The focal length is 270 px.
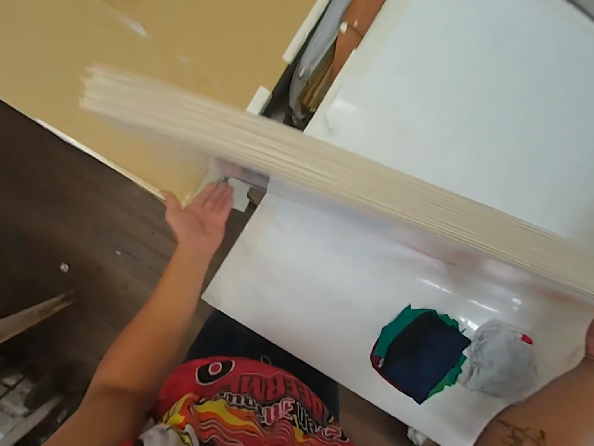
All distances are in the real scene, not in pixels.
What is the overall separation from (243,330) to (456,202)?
44.5 centimetres

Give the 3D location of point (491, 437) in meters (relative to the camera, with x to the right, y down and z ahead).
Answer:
(0.269, 0.296, 0.373)

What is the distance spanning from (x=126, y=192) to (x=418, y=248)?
4.654 feet

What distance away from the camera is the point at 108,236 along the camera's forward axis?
1.389m

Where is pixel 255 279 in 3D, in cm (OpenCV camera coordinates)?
(-8.2, 11.3, 53.4)

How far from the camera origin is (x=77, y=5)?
606 millimetres

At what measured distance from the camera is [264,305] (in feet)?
1.759

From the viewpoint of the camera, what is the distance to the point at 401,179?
245mm

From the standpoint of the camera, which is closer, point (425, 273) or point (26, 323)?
point (425, 273)

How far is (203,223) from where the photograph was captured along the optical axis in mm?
482

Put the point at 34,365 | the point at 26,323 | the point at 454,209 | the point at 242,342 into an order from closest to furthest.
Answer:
the point at 454,209, the point at 242,342, the point at 26,323, the point at 34,365

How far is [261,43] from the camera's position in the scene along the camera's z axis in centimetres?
54.9

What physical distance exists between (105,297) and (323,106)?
1.548 m

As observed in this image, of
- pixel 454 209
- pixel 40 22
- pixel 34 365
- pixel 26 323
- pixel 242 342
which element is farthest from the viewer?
pixel 34 365

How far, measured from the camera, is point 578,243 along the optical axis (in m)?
0.606

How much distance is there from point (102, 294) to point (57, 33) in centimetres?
123.0

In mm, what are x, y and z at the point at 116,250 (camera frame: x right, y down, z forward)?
(-952, 143, 1424)

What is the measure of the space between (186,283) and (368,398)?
448 millimetres

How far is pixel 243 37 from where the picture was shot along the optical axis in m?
0.549

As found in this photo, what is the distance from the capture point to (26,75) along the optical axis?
0.688m

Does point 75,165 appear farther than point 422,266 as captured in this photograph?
Yes

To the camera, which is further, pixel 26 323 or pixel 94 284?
pixel 94 284

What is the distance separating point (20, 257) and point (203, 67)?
1.290 m
